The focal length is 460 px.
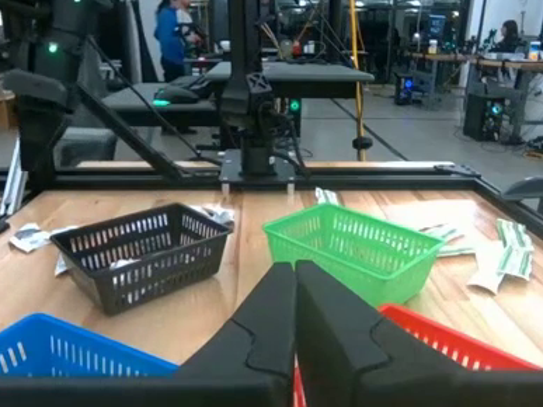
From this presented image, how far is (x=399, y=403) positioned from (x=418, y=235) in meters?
0.438

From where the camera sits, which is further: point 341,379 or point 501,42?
point 501,42

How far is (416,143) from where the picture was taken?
12.298ft

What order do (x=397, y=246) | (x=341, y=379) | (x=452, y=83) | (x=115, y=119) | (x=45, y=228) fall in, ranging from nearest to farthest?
1. (x=341, y=379)
2. (x=397, y=246)
3. (x=45, y=228)
4. (x=115, y=119)
5. (x=452, y=83)

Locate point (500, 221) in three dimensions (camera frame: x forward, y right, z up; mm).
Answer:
(633, 313, -24)

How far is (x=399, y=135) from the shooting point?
3911 mm

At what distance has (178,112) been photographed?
3.883 ft

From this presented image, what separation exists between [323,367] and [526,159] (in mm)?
4026

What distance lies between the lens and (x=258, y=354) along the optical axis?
6.2 centimetres

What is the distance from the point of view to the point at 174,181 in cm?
76.4

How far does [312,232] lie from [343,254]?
0.044 m

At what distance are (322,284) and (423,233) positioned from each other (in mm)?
401

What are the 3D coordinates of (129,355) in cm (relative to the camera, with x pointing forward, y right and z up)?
(28.4, -9.0, -9.6)

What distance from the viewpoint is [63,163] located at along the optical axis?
1126 mm

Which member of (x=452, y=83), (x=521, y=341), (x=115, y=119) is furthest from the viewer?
(x=452, y=83)

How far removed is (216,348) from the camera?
0.064 meters

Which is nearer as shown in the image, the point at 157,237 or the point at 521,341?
the point at 521,341

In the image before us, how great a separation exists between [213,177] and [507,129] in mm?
3813

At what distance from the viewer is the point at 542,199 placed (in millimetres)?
693

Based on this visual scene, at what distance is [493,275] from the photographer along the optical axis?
490 millimetres

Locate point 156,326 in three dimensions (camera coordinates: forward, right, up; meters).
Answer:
(0.403, -0.103, -0.110)

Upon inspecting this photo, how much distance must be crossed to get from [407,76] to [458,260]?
4.086 metres

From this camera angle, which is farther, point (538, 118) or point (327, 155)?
point (538, 118)
